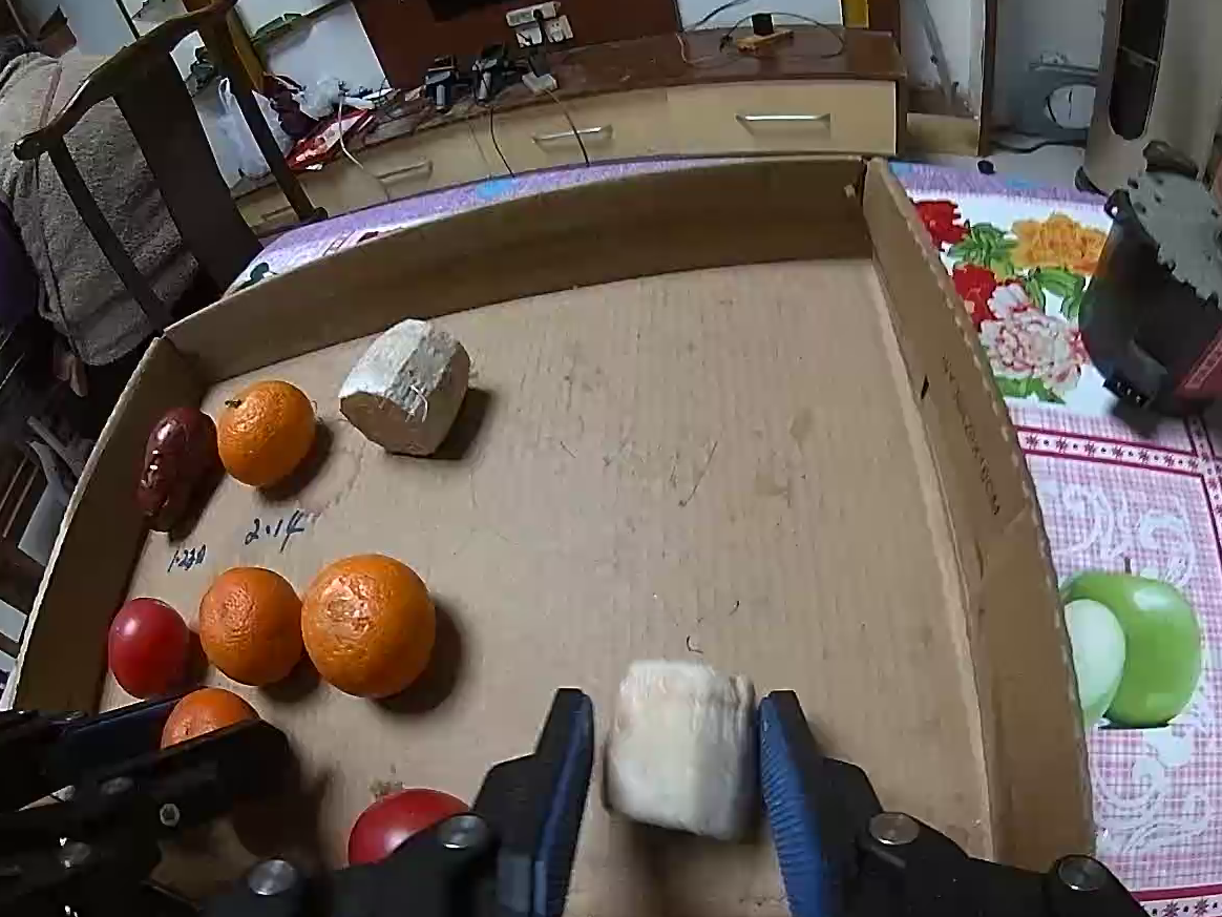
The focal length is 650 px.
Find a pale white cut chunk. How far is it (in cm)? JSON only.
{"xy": [680, 763], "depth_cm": 10.6}
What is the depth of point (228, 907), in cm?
5.6
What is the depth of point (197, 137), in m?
0.65
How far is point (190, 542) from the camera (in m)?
0.19
